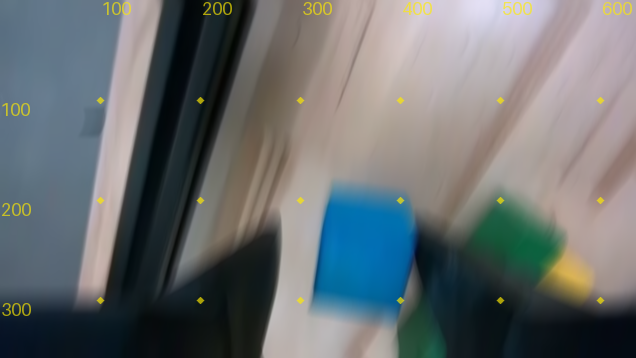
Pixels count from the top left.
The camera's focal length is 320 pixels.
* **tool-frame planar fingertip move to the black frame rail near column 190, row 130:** left by 5.7 centimetres, then up by 3.3 centimetres
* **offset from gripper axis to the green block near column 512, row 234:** right by 5.2 centimetres, then up by 0.4 centimetres
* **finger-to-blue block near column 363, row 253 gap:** 1.5 centimetres
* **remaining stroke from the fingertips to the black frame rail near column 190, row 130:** 1.9 centimetres
